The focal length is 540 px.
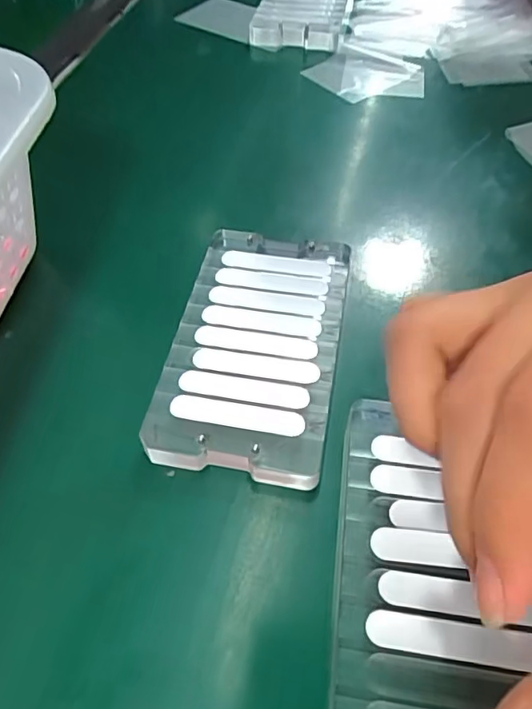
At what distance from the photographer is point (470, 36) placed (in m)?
0.411

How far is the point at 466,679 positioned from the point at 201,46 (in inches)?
16.65

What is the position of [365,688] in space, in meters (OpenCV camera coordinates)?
(0.028, 0.094, 0.153)

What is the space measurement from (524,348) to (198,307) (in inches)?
5.90

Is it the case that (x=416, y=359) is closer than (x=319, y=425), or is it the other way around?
(x=416, y=359)

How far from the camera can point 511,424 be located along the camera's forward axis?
0.106m

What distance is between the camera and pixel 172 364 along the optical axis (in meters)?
0.222

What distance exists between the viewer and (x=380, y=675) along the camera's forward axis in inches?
6.09

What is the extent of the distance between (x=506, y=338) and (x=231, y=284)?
0.145 meters

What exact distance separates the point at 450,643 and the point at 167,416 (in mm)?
119

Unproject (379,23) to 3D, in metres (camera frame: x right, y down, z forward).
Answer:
(0.087, -0.254, 0.423)

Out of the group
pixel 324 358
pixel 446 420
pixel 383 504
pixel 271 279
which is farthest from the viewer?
pixel 271 279

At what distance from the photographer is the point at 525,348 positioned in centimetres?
11.9

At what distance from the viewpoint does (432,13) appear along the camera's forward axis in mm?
434

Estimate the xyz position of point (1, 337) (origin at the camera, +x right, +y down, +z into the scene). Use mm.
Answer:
(-120, -8, 243)

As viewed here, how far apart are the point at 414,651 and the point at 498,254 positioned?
196 mm

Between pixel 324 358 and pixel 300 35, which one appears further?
pixel 300 35

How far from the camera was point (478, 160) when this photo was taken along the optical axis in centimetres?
32.7

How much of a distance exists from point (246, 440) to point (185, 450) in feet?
0.075

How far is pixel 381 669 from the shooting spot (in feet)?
0.510

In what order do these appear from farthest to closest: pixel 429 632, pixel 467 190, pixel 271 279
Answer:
pixel 467 190 > pixel 271 279 > pixel 429 632

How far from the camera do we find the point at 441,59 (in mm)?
395
